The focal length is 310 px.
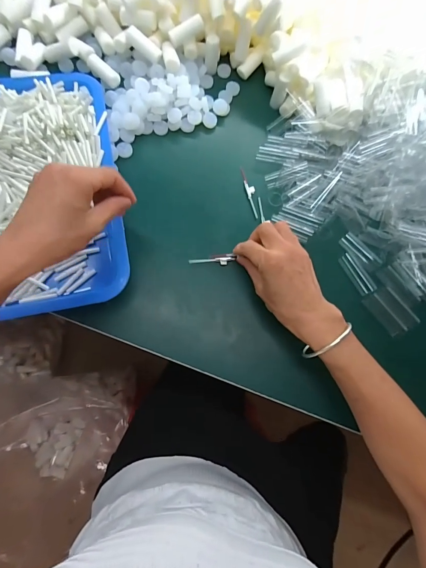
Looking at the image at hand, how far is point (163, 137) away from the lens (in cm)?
45.4

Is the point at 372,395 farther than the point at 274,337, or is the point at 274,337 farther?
the point at 274,337

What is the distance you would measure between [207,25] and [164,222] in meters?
0.300

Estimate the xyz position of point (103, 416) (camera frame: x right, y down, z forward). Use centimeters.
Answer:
(-22.3, 27.0, 62.9)

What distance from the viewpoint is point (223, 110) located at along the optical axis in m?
0.459

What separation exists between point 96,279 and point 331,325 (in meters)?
0.277

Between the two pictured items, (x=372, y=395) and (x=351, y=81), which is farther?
(x=351, y=81)

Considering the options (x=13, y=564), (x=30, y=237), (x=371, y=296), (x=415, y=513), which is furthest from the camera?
(x=13, y=564)

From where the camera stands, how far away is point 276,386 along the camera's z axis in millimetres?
366

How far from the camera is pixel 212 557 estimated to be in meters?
0.250

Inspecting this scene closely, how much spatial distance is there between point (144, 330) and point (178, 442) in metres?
0.301

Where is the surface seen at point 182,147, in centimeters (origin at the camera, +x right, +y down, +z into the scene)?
(-4.5, -20.2, 45.8)

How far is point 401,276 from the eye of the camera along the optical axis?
0.399m

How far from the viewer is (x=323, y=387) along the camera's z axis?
0.354 metres

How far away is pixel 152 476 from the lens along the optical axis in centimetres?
43.5

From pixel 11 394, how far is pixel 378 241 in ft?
3.279

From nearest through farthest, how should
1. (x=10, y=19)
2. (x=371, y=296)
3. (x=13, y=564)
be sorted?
1. (x=371, y=296)
2. (x=10, y=19)
3. (x=13, y=564)

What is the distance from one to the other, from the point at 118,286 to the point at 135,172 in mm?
176

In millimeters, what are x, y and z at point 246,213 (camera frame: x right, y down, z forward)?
(46, -98, 428)

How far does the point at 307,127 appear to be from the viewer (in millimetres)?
441

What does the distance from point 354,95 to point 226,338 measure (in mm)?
380

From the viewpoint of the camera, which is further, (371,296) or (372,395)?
(371,296)

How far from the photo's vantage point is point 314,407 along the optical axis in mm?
355
